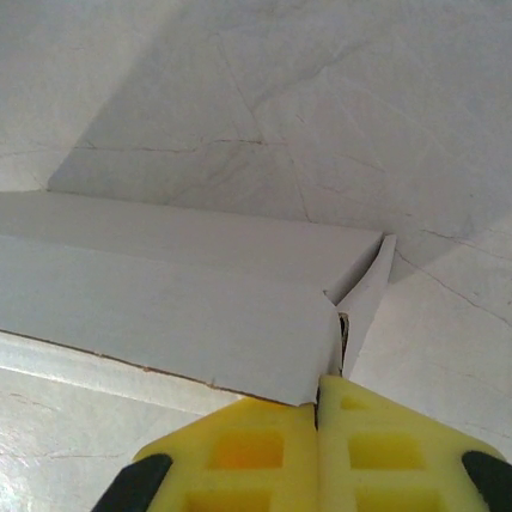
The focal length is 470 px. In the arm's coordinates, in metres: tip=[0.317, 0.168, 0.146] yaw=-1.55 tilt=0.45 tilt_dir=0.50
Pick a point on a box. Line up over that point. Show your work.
Box: pixel (147, 285)
Going straight down, the gripper lands at: (375, 282)
Gap right in the image ≈ -0.039 m
Gap up in the image ≈ 0.022 m
Image right, in the arm's axes = (cos(yaw), sin(yaw)) = (cos(-1.55), sin(-1.55)) = (0.021, -1.000)
Image up, in the arm's axes = (-sin(yaw), cos(yaw)) = (1.000, 0.021)
Move = gap right · image right + gap up · image up = -0.039 · (0.021, -1.000) + 0.022 · (1.000, 0.021) = (0.021, 0.039) m
Target = tip + move = (0.317, 0.168) + (0.021, 0.039) = (0.338, 0.207) m
Length of the move = √(0.021² + 0.039²) = 0.044 m
Lined up before moving (within 0.02 m)? 0.044 ≥ 0.02, so no
